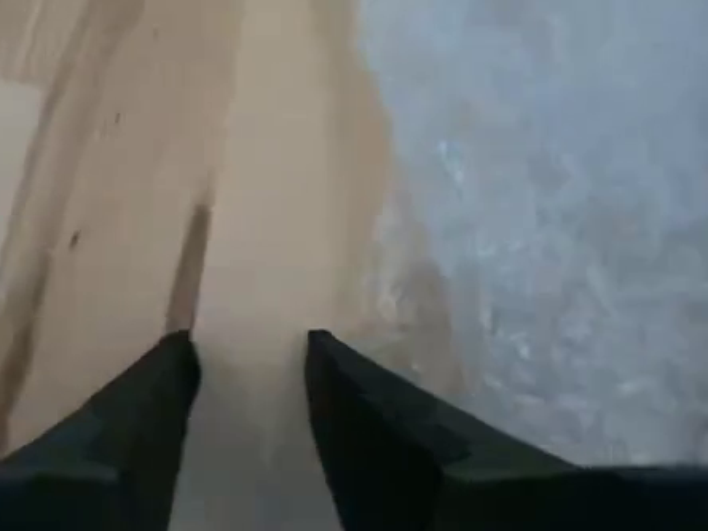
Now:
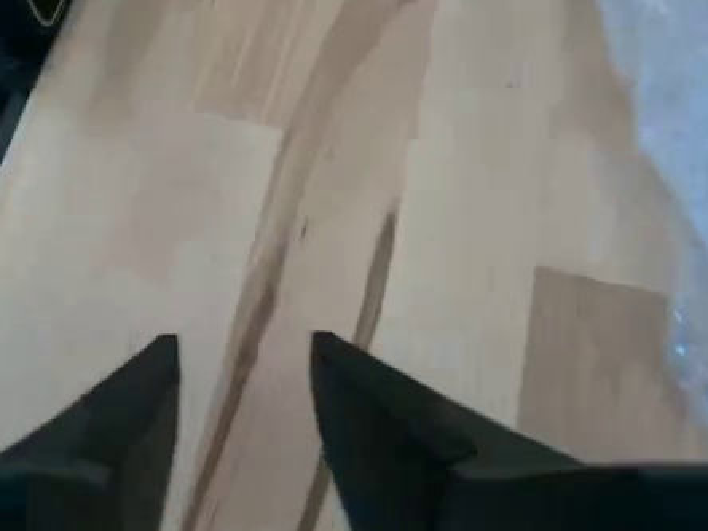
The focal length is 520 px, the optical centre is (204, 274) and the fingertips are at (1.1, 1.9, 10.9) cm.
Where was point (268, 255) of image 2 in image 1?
[24, 277]
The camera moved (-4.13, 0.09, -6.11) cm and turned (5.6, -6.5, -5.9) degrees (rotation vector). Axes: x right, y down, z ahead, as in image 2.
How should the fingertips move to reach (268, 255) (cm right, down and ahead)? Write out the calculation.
Match in image 1: (24, 277)
Lens distortion: small
Without the rotation = (24, 277) rotated by (-5.6, 6.5, 5.9) degrees = (85, 312)
Shift in x = 85 - 268 = -183 px
Pixels from centre = 85 - 204 = -119 px
Depth = (focal length * move right - pixels from centre * move ahead) / shift = (520 * (-4.13) - (-119) * (-6.11)) / (-183) = (-2147.6 - 727.09) / (-183) = -2874.69 / (-183) = 15.7 cm
Right of the camera = (x - centre x) * depth / focal length = (268 - 204) * 15.7 / 520 = 1.9 cm
Down from the camera = (y - centre y) * depth / focal length = (255 - 274) * 15.7 / 520 = -0.6 cm
Offset = (right, down, depth) - fingertips = (1.9, -0.6, 15.7) - (1.1, 1.9, 10.9) = (0.8, -2.5, 4.8) cm
Between the fingers? no
